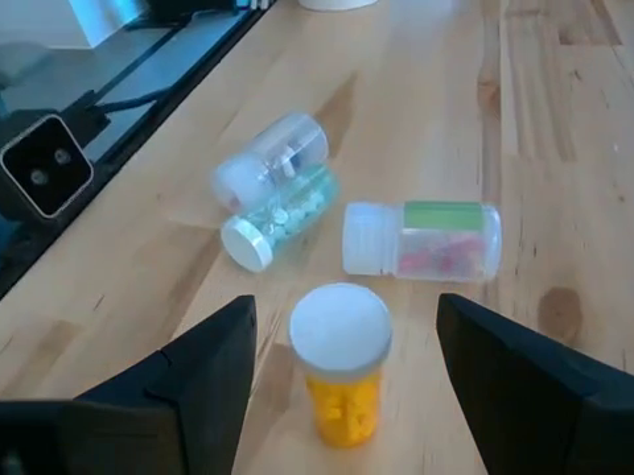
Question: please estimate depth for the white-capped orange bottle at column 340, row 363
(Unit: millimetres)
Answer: 100

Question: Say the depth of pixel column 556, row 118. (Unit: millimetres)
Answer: 264

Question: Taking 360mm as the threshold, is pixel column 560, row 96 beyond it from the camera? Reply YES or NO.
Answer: NO.

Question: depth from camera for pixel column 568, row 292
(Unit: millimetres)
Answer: 178

